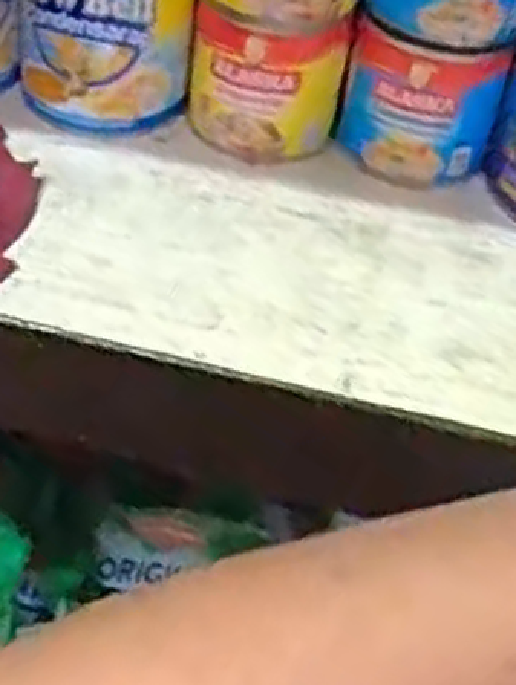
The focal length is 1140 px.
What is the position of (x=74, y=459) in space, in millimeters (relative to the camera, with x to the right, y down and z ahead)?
(-62, 39, 383)

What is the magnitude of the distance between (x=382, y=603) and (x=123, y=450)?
0.465ft

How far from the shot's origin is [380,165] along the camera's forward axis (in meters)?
0.460

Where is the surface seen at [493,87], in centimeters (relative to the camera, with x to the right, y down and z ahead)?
(9.2, -10.0, 44.7)

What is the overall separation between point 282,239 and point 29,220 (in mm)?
96

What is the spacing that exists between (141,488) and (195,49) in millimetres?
186

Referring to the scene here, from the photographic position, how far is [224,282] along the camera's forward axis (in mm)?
411

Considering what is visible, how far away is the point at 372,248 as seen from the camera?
1.419 feet

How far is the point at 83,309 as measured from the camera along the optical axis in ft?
1.258

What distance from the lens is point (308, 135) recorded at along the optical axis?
18.40 inches

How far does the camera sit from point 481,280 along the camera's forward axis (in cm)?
42.6

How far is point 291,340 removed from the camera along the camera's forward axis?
392 mm

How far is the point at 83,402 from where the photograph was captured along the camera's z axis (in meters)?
0.373

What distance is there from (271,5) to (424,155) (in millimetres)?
87

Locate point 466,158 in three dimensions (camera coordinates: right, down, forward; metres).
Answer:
(0.084, -0.075, 0.464)

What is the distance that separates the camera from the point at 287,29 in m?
0.425

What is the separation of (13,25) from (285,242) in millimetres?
150

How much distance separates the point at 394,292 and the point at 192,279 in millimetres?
73
